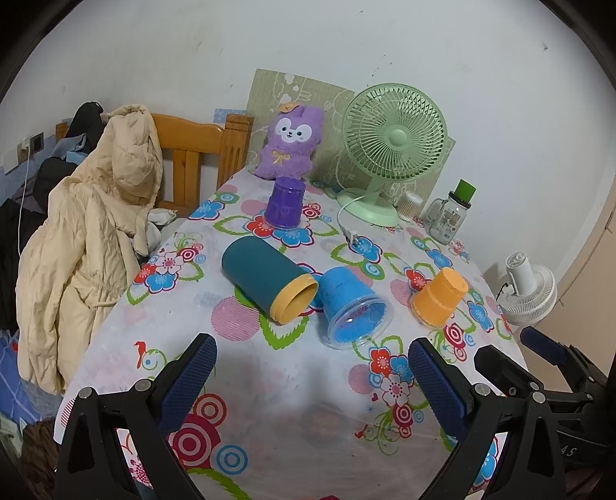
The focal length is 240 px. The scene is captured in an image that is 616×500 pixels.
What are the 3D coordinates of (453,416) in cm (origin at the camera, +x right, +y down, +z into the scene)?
(5.1, 5.3, 6.1)

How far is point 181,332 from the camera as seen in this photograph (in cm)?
21.6

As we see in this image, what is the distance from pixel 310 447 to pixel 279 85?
718mm

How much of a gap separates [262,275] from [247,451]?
17.4 cm

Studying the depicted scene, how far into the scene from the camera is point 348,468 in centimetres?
15.6

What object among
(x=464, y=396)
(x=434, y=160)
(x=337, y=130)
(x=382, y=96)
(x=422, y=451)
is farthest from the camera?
(x=337, y=130)

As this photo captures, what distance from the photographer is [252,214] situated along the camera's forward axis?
16.70 inches

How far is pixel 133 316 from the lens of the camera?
0.667 ft

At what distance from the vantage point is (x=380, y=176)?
1.516 ft

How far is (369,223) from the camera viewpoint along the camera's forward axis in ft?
1.751

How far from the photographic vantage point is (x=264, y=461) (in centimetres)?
14.7

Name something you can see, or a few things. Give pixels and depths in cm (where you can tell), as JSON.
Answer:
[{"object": "wooden chair", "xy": [200, 153], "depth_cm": 58.2}, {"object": "beige coat", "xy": [89, 239]}]

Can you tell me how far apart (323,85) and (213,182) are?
43.3 cm

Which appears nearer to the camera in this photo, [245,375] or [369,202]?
[245,375]

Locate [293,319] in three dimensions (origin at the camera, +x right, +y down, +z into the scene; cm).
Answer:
(-2.0, 6.0, 27.3)

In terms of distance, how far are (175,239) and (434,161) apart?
0.502 metres

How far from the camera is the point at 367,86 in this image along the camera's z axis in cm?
46.9

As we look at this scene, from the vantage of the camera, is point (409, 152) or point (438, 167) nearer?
point (409, 152)
